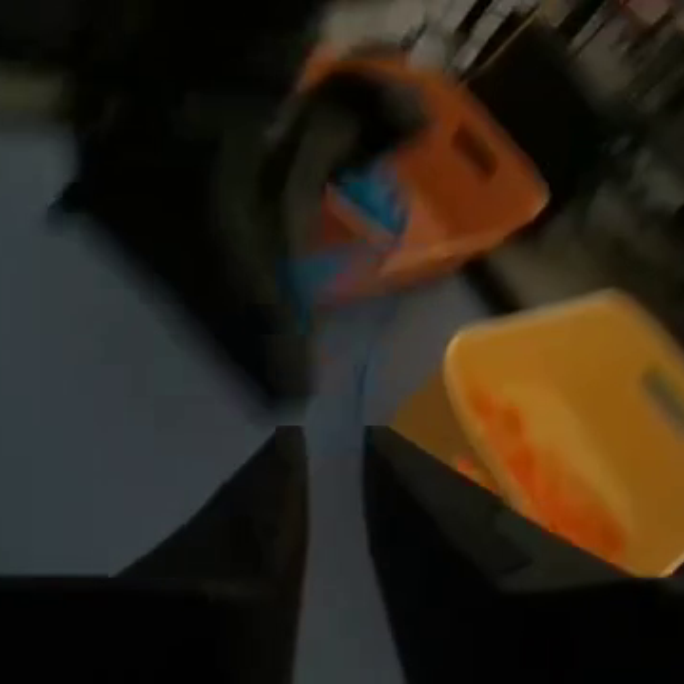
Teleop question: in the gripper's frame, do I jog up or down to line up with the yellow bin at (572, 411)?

Down

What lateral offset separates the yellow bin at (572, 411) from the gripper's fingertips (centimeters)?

Right 18.2 centimeters

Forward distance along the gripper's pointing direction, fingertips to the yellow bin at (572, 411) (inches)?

10.5 inches

